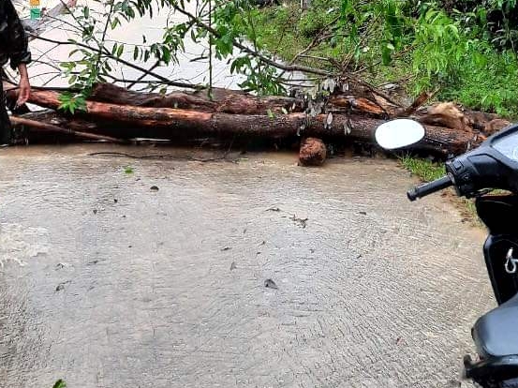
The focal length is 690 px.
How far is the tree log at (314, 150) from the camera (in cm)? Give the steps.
Endpoints: (298, 152), (327, 152)
True size ≈ 23.0 cm
Size in pixels = 327 − 298 = 29 px
Depth = focal length × true size / size in pixels = 690 × 23.0 / 29 = 547.2 cm
